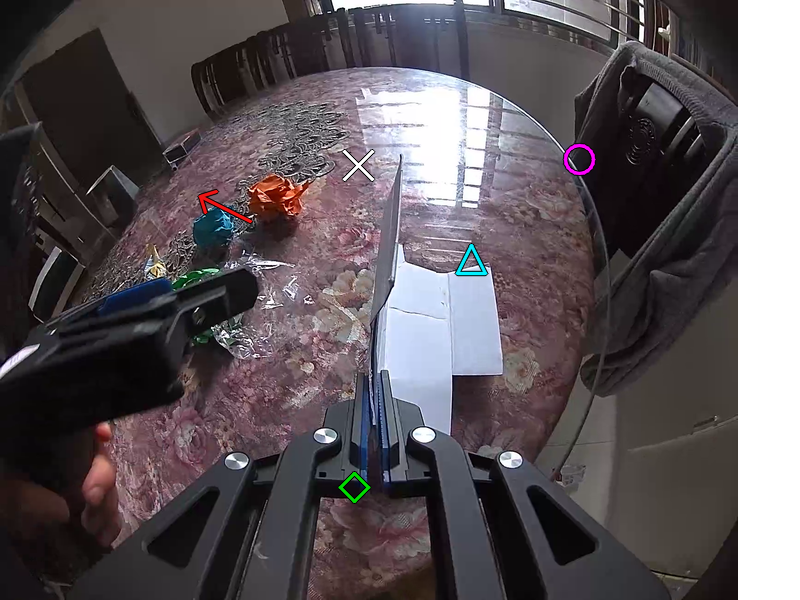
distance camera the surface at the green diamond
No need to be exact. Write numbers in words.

six centimetres

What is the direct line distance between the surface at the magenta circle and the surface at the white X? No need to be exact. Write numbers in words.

forty-eight centimetres

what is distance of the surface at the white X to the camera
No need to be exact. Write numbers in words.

twenty-nine centimetres

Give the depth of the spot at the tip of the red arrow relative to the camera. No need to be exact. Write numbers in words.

thirty-four centimetres

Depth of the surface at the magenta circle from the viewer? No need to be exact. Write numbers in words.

thirty-nine centimetres

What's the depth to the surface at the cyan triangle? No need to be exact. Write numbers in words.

twenty-one centimetres

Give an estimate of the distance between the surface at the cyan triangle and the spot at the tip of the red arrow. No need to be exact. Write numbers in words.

thirty-seven centimetres

